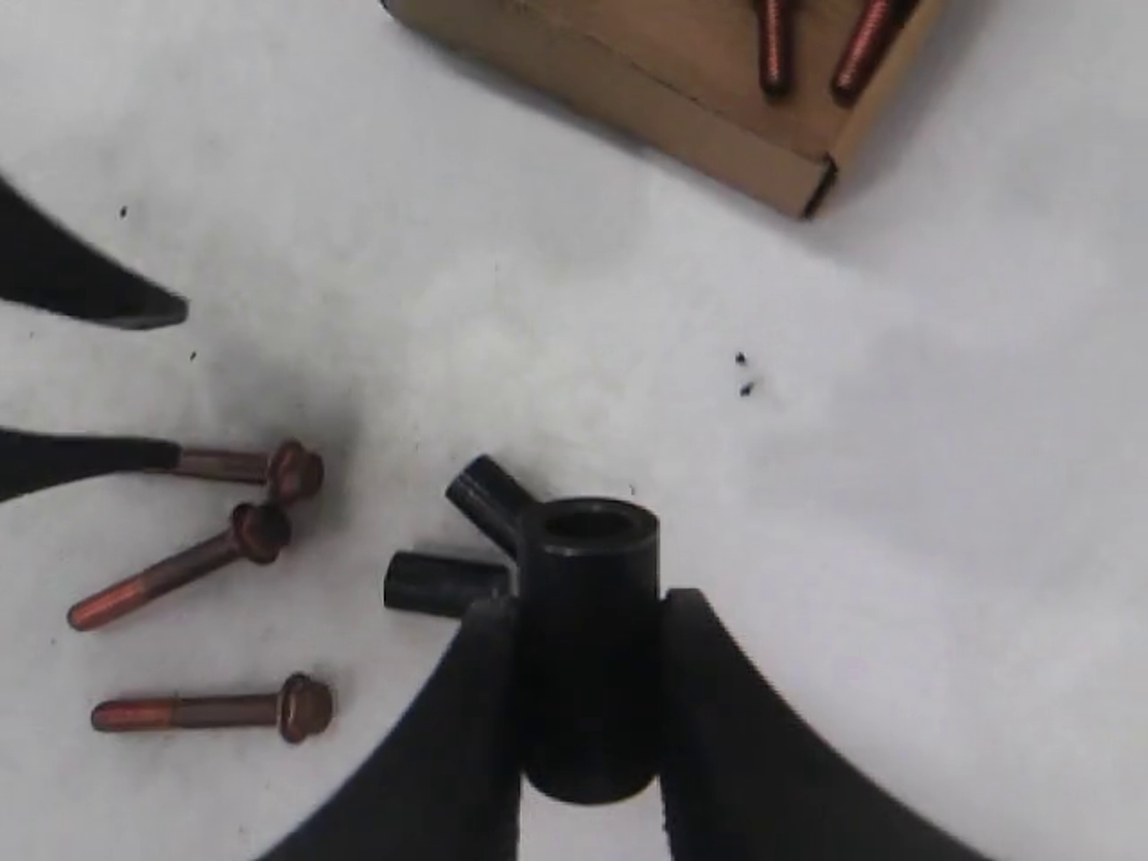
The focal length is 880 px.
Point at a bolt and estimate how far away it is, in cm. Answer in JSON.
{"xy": [257, 533], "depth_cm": 25.4}
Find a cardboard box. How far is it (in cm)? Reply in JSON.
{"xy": [619, 70], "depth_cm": 25.7}
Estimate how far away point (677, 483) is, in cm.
27.1
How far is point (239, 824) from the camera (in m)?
0.273
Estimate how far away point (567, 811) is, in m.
0.265
